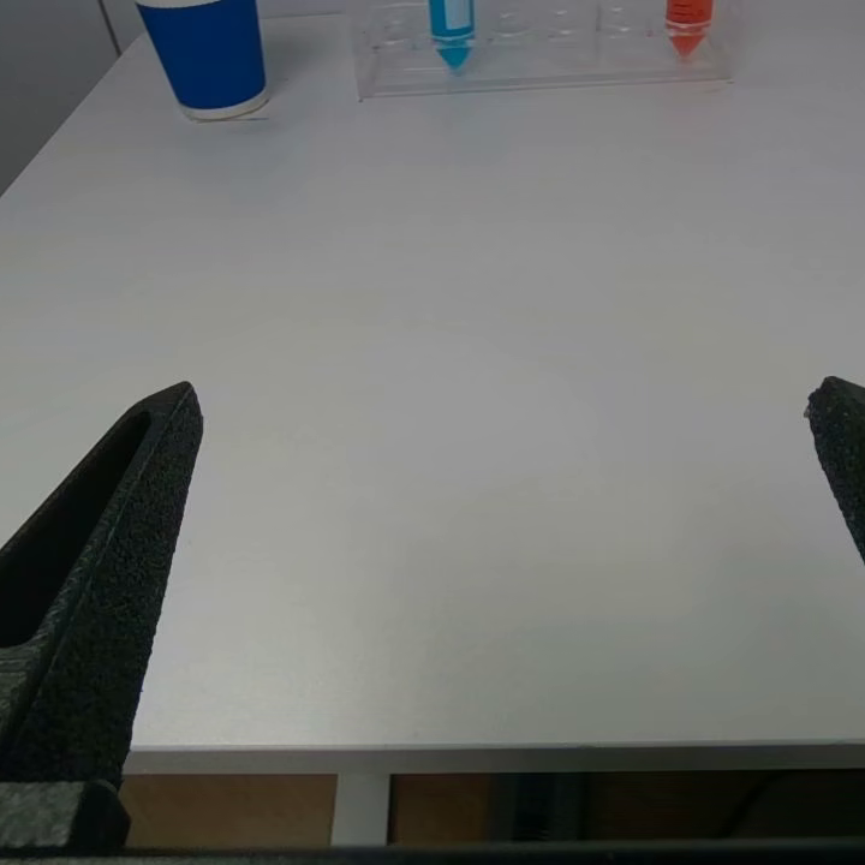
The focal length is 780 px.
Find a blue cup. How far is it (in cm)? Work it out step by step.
Position in the image: (207, 40)
Endpoints: (161, 62), (262, 49)
Apparent span = √((262 - 161)² + (62 - 49)²) = 102 px
Physical span ≈ 6.3 cm
Distance = focal length × physical span / apparent span = 780 × 6.3 / 102 = 48.2 cm
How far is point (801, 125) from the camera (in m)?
0.45
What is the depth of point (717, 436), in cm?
28.9
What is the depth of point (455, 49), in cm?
51.2
